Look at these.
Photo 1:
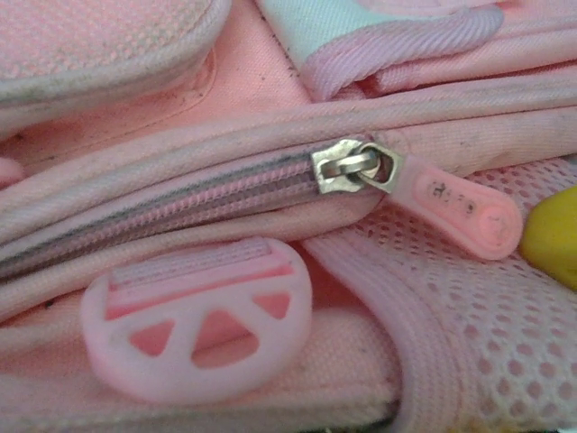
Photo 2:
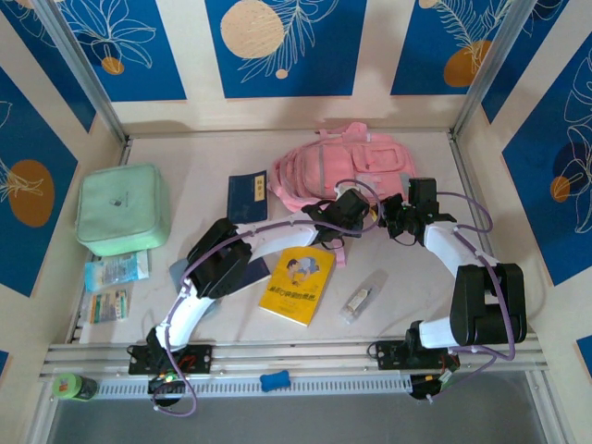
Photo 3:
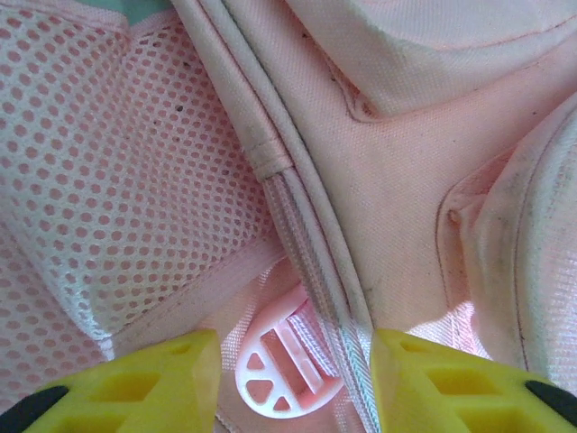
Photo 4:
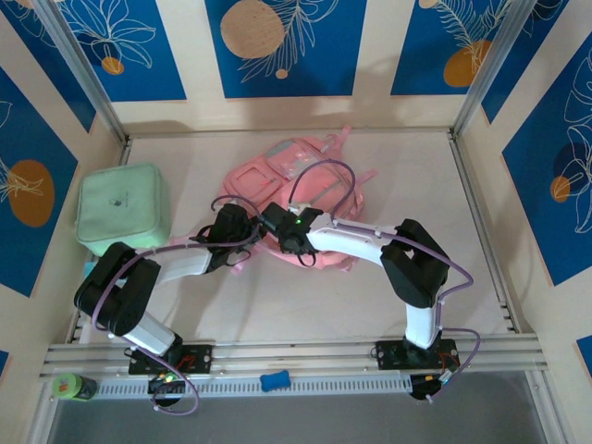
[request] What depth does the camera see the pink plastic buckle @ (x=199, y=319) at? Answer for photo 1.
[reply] approximately 5.5cm
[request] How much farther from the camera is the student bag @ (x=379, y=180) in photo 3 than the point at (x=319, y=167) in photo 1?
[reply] 2.1cm
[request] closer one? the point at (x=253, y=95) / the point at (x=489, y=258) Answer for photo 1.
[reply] the point at (x=489, y=258)
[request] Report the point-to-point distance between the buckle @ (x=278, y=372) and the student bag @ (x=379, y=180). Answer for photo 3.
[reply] approximately 6.1cm
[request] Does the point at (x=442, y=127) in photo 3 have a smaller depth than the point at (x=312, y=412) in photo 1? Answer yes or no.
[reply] no
